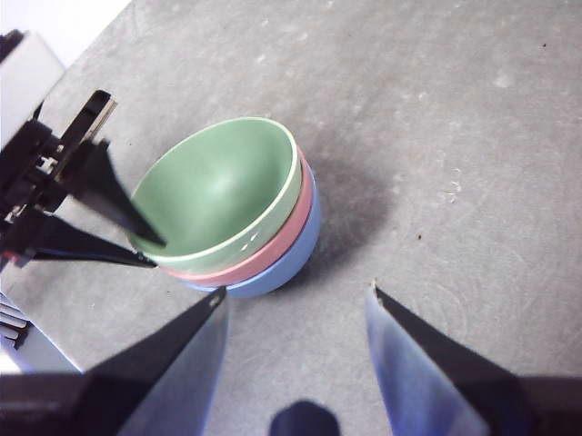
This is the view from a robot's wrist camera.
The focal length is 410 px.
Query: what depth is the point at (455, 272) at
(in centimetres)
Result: About 32.3 centimetres.
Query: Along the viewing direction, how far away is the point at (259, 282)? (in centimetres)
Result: Roughly 31.0 centimetres from the viewpoint.
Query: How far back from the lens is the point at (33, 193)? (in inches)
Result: 10.4 inches.
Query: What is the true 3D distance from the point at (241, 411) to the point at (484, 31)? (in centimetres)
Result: It comes to 44.7 centimetres.
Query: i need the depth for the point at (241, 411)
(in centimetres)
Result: About 33.1 centimetres.
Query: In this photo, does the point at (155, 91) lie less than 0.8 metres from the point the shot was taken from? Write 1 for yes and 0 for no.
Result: 1
